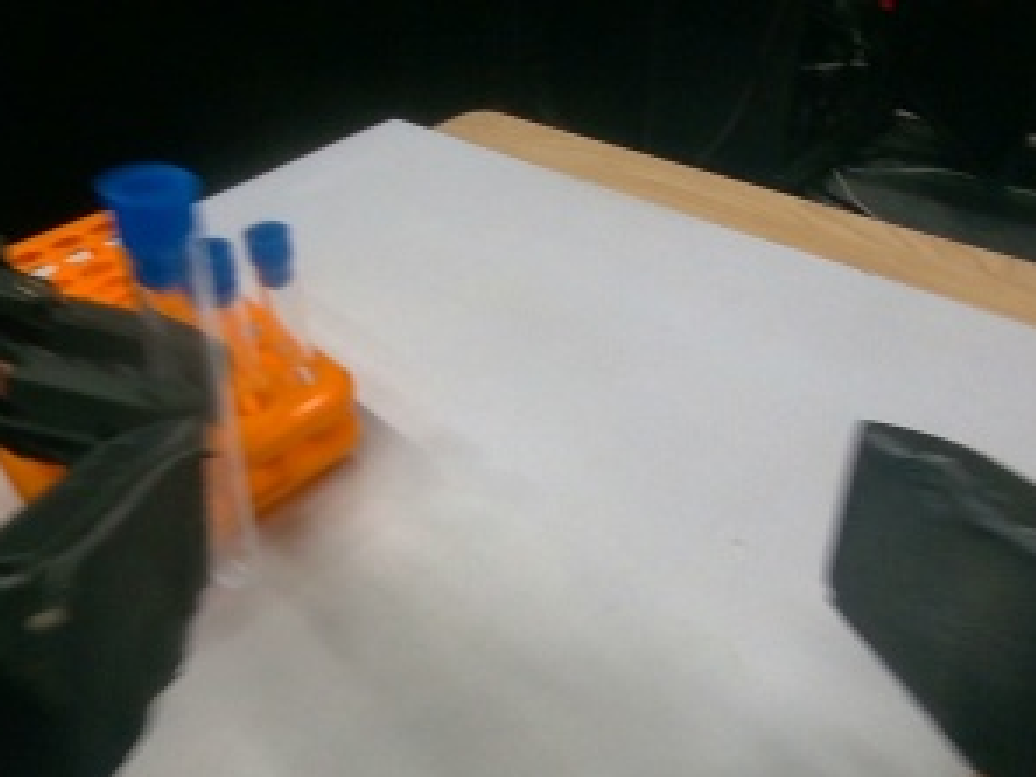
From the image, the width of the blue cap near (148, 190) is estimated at 1.5 centimetres.
